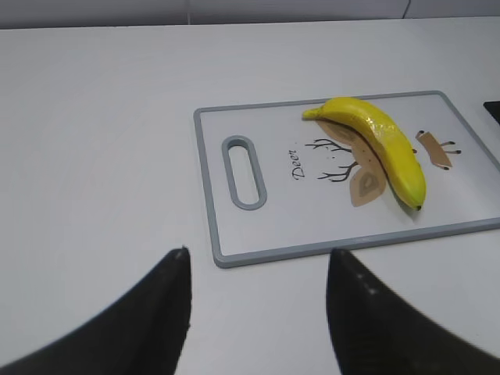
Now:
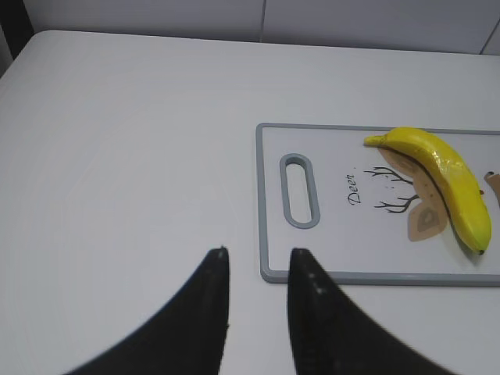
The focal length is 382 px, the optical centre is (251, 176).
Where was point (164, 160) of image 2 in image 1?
[99, 159]
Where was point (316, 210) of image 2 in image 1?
[263, 190]
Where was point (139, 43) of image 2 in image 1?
[57, 37]
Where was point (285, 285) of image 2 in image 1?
[240, 268]
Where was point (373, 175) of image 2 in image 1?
[314, 148]
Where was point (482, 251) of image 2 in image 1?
[419, 207]
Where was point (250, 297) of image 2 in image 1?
[206, 286]
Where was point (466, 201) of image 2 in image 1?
[401, 161]
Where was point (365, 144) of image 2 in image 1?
[303, 118]
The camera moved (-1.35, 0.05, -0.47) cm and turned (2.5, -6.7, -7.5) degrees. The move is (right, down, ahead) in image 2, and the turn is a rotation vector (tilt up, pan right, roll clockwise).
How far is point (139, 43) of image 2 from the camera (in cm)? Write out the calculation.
In image 1: (57, 37)
Lens distortion: small
Corrected for the turn = (57, 37) rotated by (-2.5, 6.7, 7.5) degrees = (130, 42)
Disparity in x = 130 - 139 = -9 px, too small to triangulate
Depth ~ 66.3 cm
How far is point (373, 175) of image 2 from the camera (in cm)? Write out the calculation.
In image 1: (314, 148)
Lens distortion: small
Corrected for the turn = (314, 148) rotated by (-2.5, 6.7, 7.5) degrees = (363, 176)
Disparity in x = 363 - 373 = -10 px
Pixels from centre = 363 - 251 = 112 px
Depth = (focal length * move right - pixels from centre * move ahead) / disparity = (382 * (-1.35) - 112 * (-0.47)) / (-10) = (-515.7 - (-52.64)) / (-10) = -463.06 / (-10) = 46.3 cm
